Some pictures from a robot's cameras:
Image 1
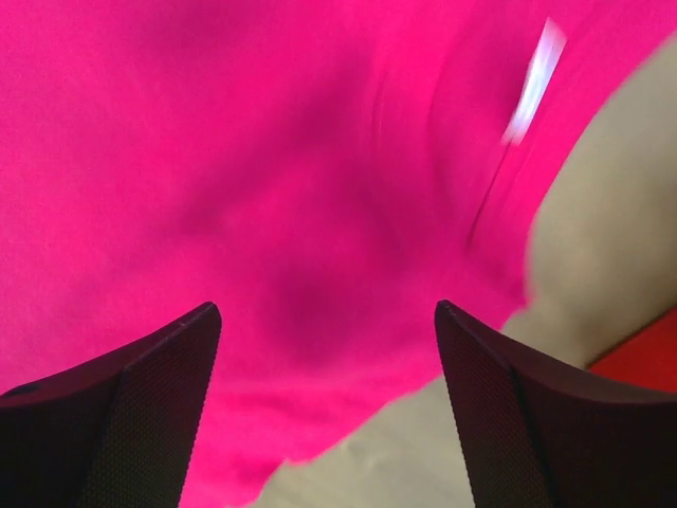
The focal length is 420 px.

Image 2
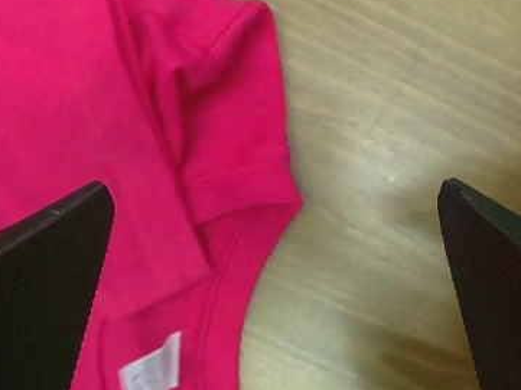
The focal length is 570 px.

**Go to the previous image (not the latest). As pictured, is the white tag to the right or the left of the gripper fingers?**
right

